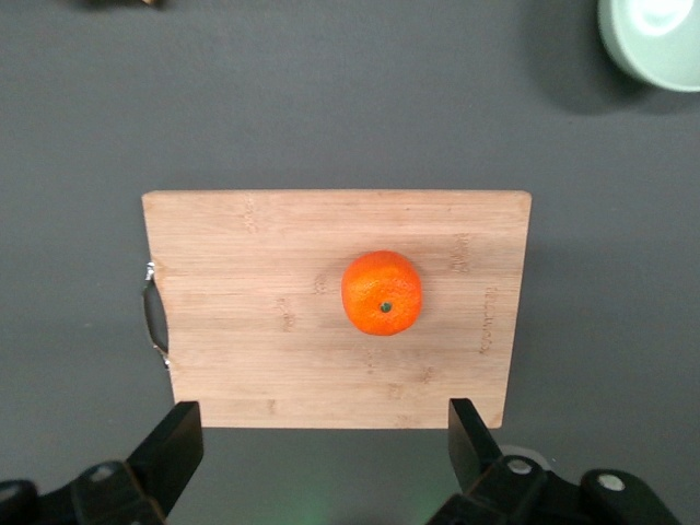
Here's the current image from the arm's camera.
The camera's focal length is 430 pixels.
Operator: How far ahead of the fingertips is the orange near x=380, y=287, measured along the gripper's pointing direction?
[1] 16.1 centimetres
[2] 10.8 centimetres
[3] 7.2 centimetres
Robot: [1]
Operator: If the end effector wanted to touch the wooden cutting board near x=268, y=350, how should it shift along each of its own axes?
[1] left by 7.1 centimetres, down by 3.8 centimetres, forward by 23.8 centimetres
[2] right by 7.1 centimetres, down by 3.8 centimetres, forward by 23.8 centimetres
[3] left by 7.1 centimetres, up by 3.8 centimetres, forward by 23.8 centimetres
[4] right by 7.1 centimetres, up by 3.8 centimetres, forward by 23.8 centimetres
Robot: [1]
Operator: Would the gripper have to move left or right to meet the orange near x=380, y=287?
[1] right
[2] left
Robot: [1]
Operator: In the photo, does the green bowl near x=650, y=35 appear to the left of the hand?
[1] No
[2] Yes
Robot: [1]
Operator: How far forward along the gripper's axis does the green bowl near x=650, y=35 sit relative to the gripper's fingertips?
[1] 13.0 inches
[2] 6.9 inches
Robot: [2]
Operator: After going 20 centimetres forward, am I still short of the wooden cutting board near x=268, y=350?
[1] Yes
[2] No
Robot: [1]
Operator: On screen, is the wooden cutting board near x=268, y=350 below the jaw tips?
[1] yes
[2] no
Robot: [2]
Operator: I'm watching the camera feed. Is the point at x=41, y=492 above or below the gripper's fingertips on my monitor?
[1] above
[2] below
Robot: [2]
